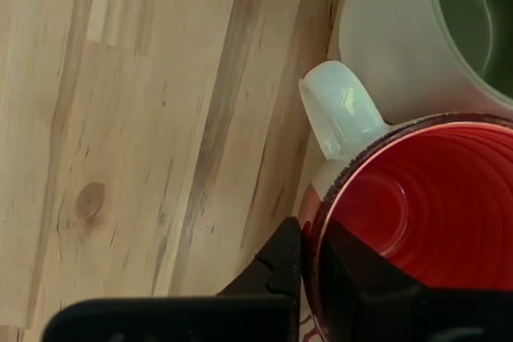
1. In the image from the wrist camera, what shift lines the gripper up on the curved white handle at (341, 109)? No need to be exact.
1 centimetre to the right and 4 centimetres up, roughly.
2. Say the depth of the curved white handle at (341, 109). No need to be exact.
10 centimetres, roughly.
